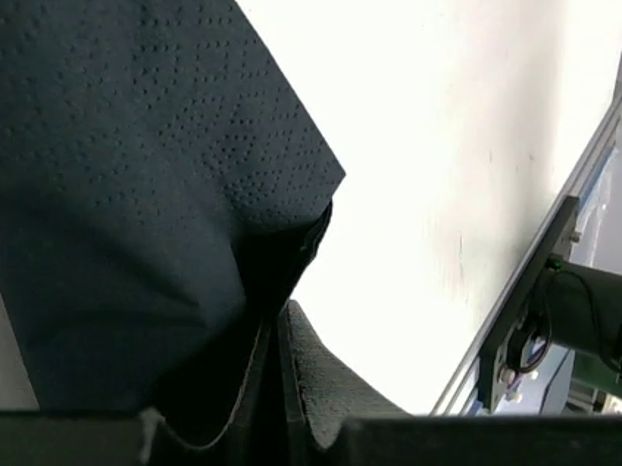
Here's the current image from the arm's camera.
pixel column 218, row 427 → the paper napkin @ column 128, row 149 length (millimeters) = 47
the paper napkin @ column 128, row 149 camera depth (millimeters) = 93
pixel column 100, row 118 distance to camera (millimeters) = 88
